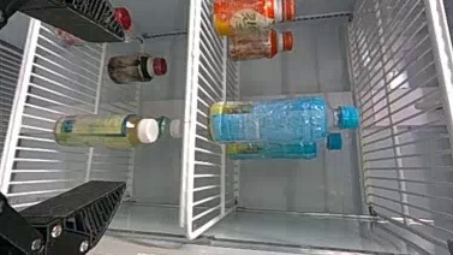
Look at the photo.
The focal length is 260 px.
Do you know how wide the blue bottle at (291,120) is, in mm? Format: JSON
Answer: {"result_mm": 59}
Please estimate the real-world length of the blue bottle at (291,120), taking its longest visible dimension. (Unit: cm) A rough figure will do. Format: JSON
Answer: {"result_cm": 20}
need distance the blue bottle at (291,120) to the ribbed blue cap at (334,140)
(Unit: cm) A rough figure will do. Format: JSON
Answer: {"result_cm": 15}
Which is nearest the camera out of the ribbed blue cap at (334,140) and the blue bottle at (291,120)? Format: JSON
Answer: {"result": "blue bottle"}
